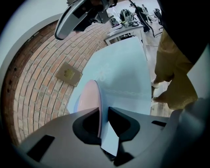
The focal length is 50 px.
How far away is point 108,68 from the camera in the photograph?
33.2 centimetres

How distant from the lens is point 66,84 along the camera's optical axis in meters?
0.445

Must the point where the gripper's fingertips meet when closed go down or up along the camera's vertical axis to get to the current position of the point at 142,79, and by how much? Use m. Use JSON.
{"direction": "up", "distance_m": 0.071}

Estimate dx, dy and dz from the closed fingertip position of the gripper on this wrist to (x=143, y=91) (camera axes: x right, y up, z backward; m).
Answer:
(0.142, 0.020, -0.049)

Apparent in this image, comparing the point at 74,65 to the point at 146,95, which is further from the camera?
the point at 74,65

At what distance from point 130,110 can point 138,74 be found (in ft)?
0.518

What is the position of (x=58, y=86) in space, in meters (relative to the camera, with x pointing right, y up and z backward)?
(-0.450, -0.030, -0.381)

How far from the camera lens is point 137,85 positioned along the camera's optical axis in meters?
0.185

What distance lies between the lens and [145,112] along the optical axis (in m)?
0.125

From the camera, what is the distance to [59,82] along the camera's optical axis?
15.47 inches

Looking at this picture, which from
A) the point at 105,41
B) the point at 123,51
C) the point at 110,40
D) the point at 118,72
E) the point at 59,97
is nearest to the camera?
the point at 118,72

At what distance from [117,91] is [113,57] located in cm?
27.5

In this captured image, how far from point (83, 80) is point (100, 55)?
1.062ft

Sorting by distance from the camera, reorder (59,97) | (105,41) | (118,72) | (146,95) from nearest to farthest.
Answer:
1. (146,95)
2. (118,72)
3. (59,97)
4. (105,41)

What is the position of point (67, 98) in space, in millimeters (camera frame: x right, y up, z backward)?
(-400, -163, -448)

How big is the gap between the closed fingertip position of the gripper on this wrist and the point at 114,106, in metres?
0.105

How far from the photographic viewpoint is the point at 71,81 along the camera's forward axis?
44.7cm

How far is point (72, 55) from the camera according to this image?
0.476 metres

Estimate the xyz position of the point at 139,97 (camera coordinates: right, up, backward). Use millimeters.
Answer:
(130, -51, -163)

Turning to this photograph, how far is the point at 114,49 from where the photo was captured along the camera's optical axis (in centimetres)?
40.5

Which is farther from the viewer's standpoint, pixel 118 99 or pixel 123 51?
pixel 123 51

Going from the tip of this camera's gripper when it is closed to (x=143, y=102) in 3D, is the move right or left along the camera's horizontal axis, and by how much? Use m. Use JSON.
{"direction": "right", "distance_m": 0.131}

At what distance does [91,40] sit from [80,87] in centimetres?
77.7

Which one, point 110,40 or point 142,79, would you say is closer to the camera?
point 142,79

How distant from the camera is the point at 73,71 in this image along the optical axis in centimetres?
45.2

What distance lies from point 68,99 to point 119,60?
60.7 centimetres

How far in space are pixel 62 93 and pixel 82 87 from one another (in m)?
0.240
